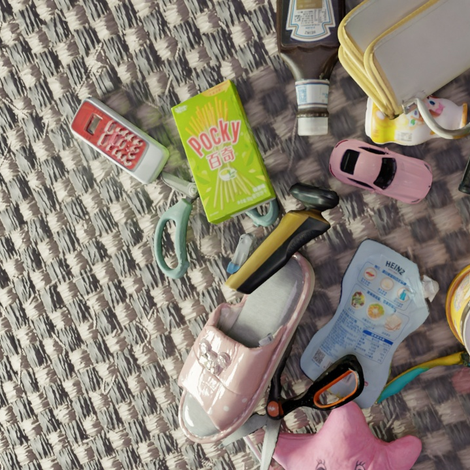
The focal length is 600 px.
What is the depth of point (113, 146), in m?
0.765
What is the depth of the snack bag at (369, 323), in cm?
72.4
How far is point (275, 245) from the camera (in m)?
0.673
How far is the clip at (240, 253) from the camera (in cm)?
76.0
